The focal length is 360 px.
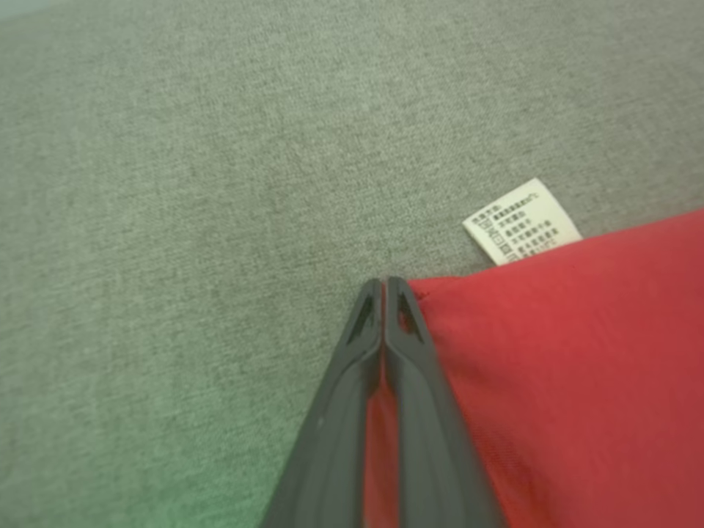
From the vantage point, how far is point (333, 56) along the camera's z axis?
0.383 feet

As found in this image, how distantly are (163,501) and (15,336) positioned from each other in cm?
6.1

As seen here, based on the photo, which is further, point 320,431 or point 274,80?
point 274,80

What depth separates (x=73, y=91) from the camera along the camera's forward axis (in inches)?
4.79

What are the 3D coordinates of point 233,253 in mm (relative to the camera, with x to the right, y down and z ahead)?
(-32, -3, 99)

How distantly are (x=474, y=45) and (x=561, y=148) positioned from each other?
0.046 m

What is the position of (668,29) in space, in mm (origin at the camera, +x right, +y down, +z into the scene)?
(111, -83, 112)

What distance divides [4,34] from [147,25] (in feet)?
0.195

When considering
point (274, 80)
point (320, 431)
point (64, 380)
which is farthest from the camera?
point (274, 80)

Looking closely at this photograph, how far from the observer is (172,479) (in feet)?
0.279

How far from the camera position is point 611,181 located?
97mm

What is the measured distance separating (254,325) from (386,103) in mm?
76

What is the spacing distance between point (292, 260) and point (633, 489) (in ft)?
0.333

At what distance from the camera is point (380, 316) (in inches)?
3.40

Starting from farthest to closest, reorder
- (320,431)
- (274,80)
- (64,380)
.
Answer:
(274,80)
(64,380)
(320,431)

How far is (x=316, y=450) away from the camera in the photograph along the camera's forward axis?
0.190 ft

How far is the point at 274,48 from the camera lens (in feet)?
0.394

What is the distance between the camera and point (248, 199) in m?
0.103

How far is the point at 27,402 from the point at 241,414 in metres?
0.058

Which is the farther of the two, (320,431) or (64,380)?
(64,380)

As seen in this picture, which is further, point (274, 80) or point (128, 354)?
point (274, 80)

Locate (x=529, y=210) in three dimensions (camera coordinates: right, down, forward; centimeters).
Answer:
(5.0, -1.5, 9.6)

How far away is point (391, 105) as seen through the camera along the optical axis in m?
0.109
